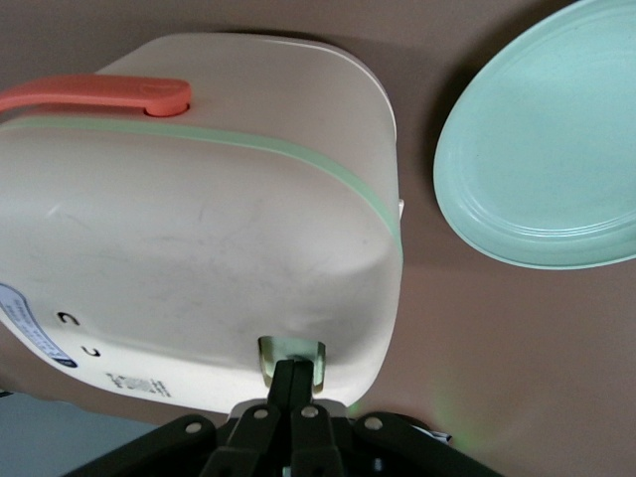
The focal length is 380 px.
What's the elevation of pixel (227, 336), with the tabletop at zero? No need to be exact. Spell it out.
one hundred eighty-six millimetres
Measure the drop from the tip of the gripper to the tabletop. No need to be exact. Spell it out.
one hundred eighty-five millimetres
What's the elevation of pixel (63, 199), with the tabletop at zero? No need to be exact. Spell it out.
one hundred seventy-eight millimetres
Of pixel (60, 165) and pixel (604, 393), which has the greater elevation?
pixel (60, 165)
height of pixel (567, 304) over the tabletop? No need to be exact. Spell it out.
zero millimetres
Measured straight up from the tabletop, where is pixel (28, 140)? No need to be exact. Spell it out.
one hundred sixty-two millimetres
